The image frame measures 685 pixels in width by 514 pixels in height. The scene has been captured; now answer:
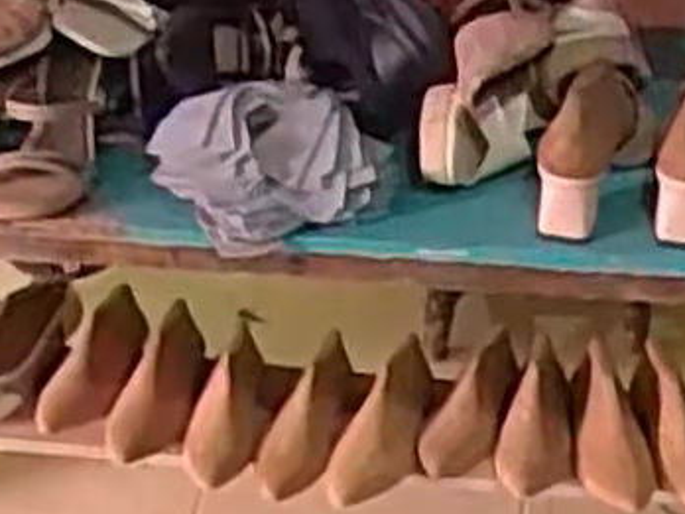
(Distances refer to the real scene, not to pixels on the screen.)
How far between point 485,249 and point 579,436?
39.8 cm

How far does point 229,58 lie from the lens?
1.45 meters

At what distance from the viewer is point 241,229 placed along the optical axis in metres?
1.27

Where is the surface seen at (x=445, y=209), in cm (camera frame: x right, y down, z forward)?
(9.2, -4.2, 131.8)

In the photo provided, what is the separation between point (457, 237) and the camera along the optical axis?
1.29 m

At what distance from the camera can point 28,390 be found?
66.38 inches

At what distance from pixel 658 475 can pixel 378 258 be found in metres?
0.48

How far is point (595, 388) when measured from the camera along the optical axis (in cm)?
156.5

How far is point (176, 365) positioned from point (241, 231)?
1.685 ft

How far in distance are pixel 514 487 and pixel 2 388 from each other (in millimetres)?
565

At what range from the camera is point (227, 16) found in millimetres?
1423

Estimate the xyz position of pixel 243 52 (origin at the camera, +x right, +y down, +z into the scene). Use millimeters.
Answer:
(-93, -195, 1444)

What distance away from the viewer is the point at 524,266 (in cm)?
126.5

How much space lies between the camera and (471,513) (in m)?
1.82

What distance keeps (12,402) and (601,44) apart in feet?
2.54

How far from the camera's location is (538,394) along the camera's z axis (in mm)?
1630

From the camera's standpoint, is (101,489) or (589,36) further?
(101,489)

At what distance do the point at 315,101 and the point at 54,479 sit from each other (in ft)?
2.61

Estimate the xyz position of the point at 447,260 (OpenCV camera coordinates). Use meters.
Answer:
(0.090, 0.003, 1.277)
